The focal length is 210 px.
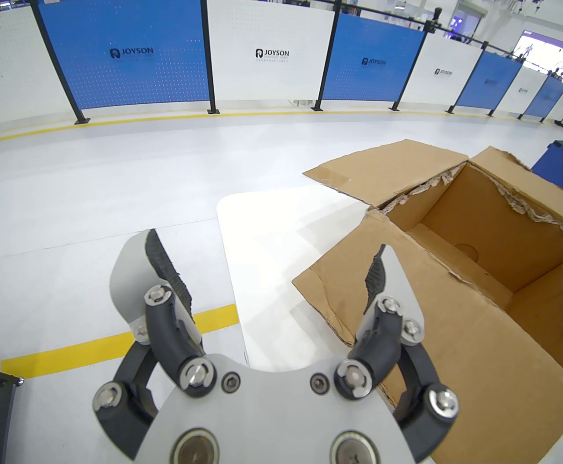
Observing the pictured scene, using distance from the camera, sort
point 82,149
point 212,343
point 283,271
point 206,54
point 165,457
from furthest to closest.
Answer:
point 206,54 → point 82,149 → point 212,343 → point 283,271 → point 165,457

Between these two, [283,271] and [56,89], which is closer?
[283,271]

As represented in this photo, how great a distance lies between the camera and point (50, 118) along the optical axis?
77.40 inches

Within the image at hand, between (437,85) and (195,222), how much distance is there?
4.678 metres

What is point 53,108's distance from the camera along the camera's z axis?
1917mm

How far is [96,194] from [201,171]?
0.724 meters

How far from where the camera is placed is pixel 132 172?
157.2 cm

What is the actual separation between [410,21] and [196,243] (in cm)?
387.8

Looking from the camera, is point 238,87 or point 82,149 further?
point 238,87

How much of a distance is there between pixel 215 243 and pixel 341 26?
2966 mm

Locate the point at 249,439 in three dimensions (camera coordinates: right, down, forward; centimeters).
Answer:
(-0.7, 6.3, 6.2)

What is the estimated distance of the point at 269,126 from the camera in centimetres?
237.3

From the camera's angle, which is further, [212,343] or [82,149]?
[82,149]

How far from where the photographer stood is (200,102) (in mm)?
2407

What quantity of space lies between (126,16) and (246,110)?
55.72 inches

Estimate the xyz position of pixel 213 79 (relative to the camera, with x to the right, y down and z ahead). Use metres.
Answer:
(-0.666, -1.758, 2.289)

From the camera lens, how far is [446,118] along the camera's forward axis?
3532 mm

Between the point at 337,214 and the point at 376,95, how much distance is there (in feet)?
12.062

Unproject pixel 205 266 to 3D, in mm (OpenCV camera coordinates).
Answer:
(-355, 156, 1109)

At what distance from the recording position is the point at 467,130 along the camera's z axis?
10.691 ft

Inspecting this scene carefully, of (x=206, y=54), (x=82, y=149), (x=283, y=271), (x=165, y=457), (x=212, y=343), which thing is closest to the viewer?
(x=165, y=457)

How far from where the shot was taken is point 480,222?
1.206 ft

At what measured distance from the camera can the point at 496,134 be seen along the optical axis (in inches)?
136.94
